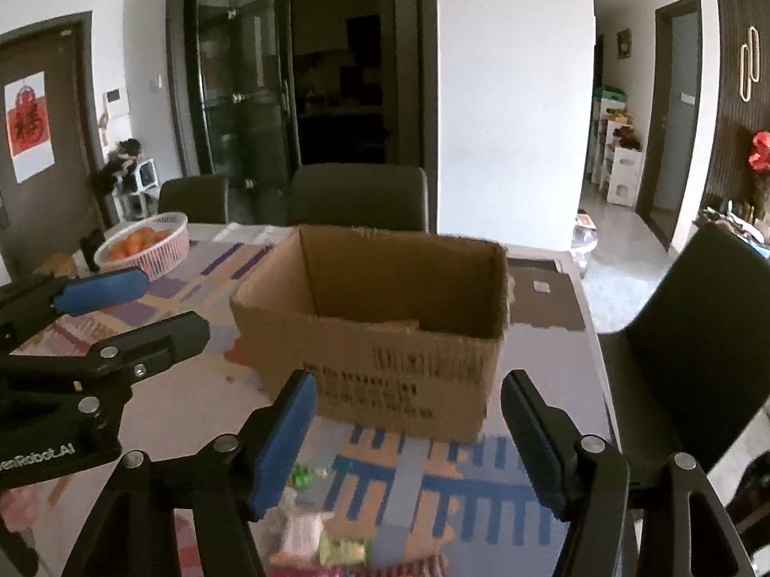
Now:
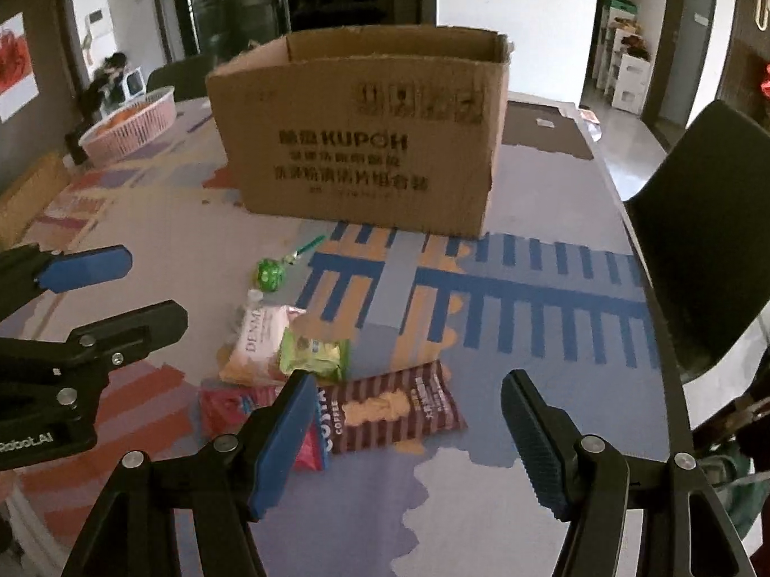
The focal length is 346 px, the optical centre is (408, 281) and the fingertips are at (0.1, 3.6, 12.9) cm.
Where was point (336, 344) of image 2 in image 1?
[361, 542]
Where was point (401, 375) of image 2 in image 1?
[412, 565]
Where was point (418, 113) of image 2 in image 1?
[426, 373]
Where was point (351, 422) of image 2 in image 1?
out of view
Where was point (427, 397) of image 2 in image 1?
out of view
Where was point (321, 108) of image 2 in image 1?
[341, 354]
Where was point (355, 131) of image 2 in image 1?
[372, 376]
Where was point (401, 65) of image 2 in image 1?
[412, 340]
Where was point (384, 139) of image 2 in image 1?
[396, 384]
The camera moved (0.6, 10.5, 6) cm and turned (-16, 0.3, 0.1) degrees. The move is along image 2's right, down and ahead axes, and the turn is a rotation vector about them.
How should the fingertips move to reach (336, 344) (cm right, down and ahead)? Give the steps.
In image 1: (361, 542)
Lens distortion: too large to triangulate
Depth ≈ 21.0 cm
Right of the camera ≈ -4.5 cm
Down from the camera ≈ 3.9 cm
Offset = (right, down, depth) − fingertips = (-4.5, 3.9, 21.0) − (0.1, 3.6, 12.9) = (-4.6, 0.3, 8.1) cm
Between the fingers? no
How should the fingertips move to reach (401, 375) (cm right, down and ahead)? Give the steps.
In image 1: (412, 565)
Lens distortion: too large to triangulate
Depth ≈ 19.8 cm
Right of the camera = (x − centre x) × depth ÷ focal length = (401 − 408) × 19.8 ÷ 346 = -0.4 cm
Down from the camera = (y − centre y) × depth ÷ focal length = (375 − 281) × 19.8 ÷ 346 = 5.4 cm
Offset = (right, down, depth) − fingertips = (-0.4, 5.4, 19.8) − (0.1, 3.6, 12.9) = (-0.5, 1.8, 6.9) cm
Between the fingers? no
